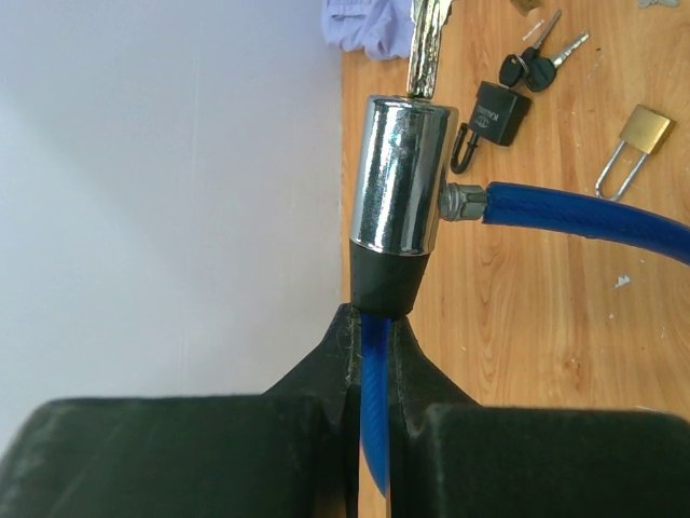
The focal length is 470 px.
In this photo, of the point at column 464, row 258 and the point at column 91, row 177, the one closer to the camera is the point at column 464, row 258.
Of the point at column 662, row 190 and the point at column 413, row 284, the one in front from the camera's view is the point at column 413, row 284.
In camera coordinates, the point at column 27, row 189 has a depth of 58.6 centimeters.
The z-distance from the camera to the point at column 571, row 372 is 36.9 centimeters.
